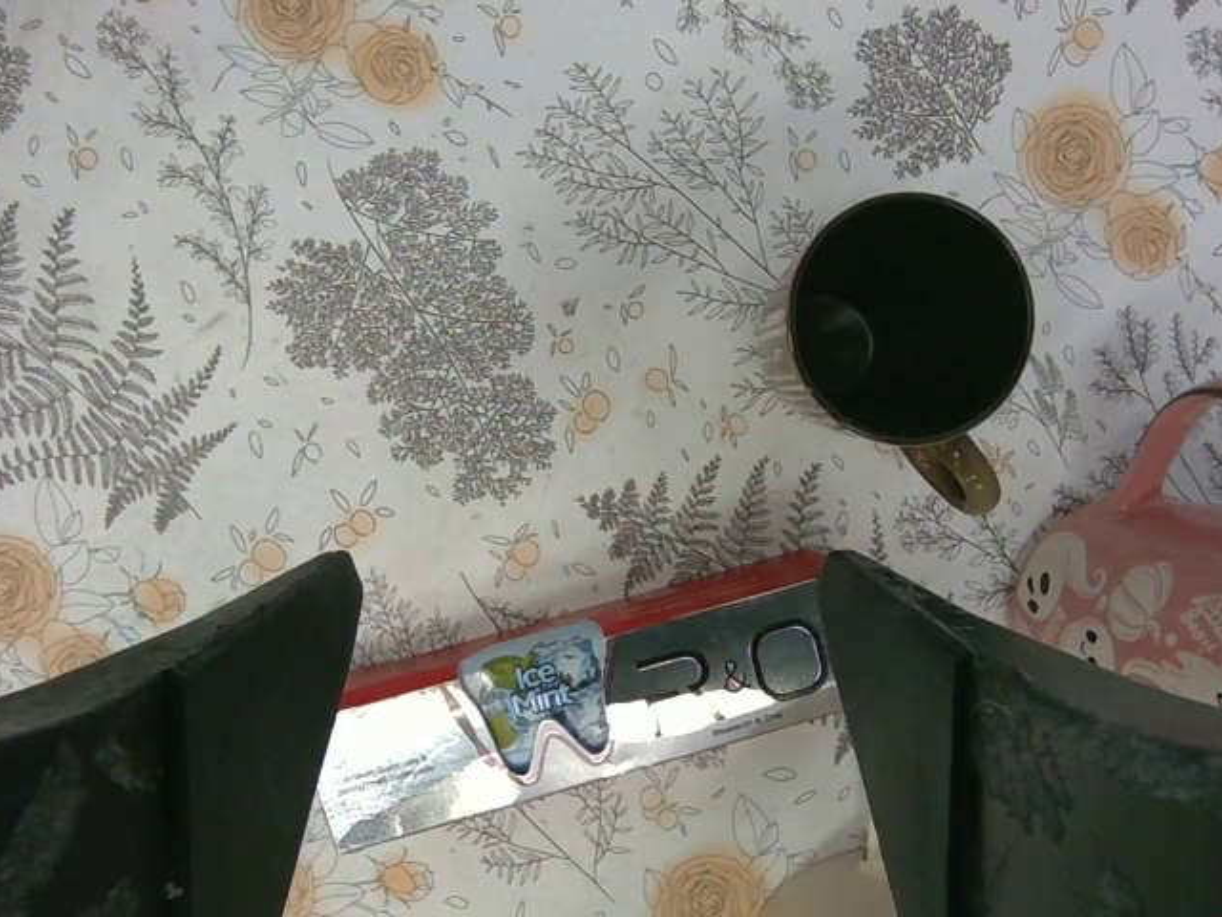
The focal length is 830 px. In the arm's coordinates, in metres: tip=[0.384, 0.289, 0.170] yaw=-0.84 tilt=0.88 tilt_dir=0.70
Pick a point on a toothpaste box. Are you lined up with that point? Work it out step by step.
Toothpaste box: at (615, 705)
Spot straight below the gripper: (578, 517)
Gap right in the image: about 0.012 m
Gap up in the image: about -0.059 m
Image right, in the arm's axes = (cos(yaw), sin(yaw)) = (cos(-0.84), sin(-0.84)) = (0.667, -0.745)
Image up, in the arm's axes = (-sin(yaw), cos(yaw)) = (0.745, 0.667)
Move = gap right * image right + gap up * image up = 0.012 * (0.667, -0.745) + (-0.059) * (0.745, 0.667) = (-0.036, -0.048) m
Goal = tip + move = (0.384, 0.289) + (-0.036, -0.048) = (0.348, 0.241) m
Length of the move = sqrt((-0.036)^2 + (-0.048)^2) = 0.060 m
Lined up (within 0.02 m)? 0.060 >= 0.02, so no
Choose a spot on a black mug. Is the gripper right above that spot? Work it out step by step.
Black mug: at (909, 316)
Spot straight below the gripper: (578, 517)
Gap right in the image: about 0.110 m
Gap up in the image: about 0.067 m
Image right, in the arm's axes = (cos(yaw), sin(yaw)) = (cos(-0.84), sin(-0.84)) = (0.667, -0.745)
Image up, in the arm's axes = (-sin(yaw), cos(yaw)) = (0.745, 0.667)
Move = gap right * image right + gap up * image up = 0.110 * (0.667, -0.745) + 0.067 * (0.745, 0.667) = (0.123, -0.037) m
Goal = tip + move = (0.384, 0.289) + (0.123, -0.037) = (0.507, 0.252) m
Length of the move = sqrt(0.123^2 + (-0.037)^2) = 0.128 m
Lined up (within 0.02 m)? 0.128 >= 0.02, so no
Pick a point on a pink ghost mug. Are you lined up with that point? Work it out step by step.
Pink ghost mug: at (1188, 574)
Spot straight below the gripper: (578, 517)
Gap right in the image: about 0.169 m
Gap up in the image: about -0.013 m
Image right, in the arm's axes = (cos(yaw), sin(yaw)) = (cos(-0.84), sin(-0.84)) = (0.667, -0.745)
Image up, in the arm's axes = (-sin(yaw), cos(yaw)) = (0.745, 0.667)
Move = gap right * image right + gap up * image up = 0.169 * (0.667, -0.745) + (-0.013) * (0.745, 0.667) = (0.103, -0.135) m
Goal = tip + move = (0.384, 0.289) + (0.103, -0.135) = (0.487, 0.154) m
Length of the move = sqrt(0.103^2 + (-0.135)^2) = 0.170 m
Lined up (within 0.02 m)? 0.170 >= 0.02, so no
